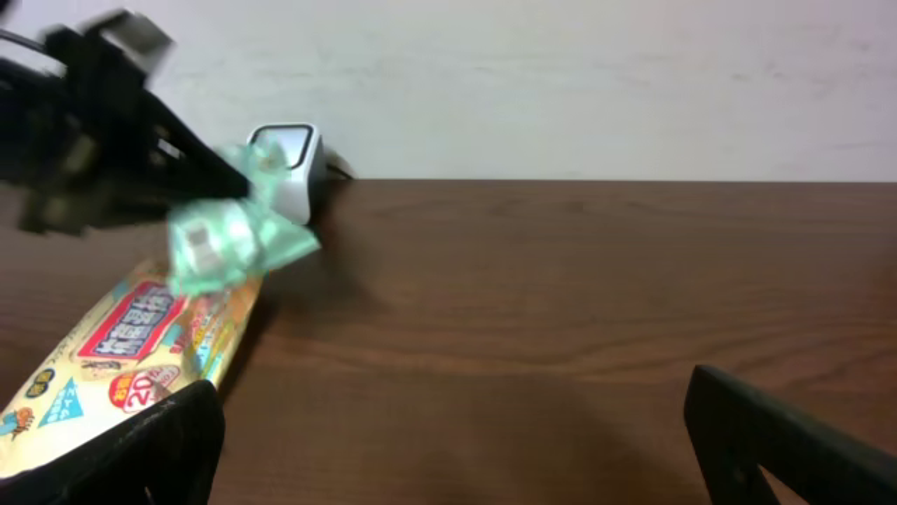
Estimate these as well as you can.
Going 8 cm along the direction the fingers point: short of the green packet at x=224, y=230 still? yes
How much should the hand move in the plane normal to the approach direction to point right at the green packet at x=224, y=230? left by 13.6 cm and down by 3.3 cm
